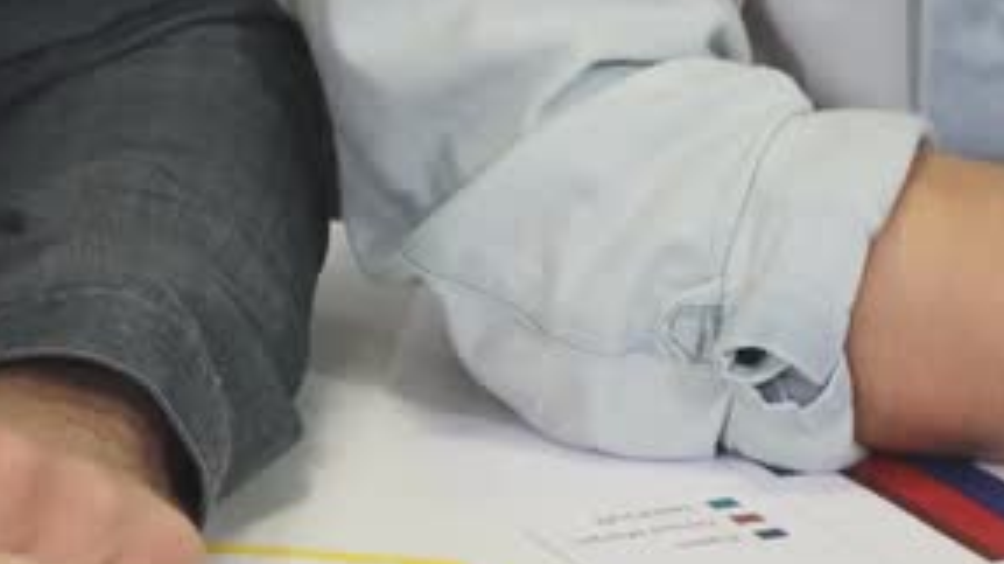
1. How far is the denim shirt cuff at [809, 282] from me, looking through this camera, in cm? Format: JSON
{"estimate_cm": 106.9}
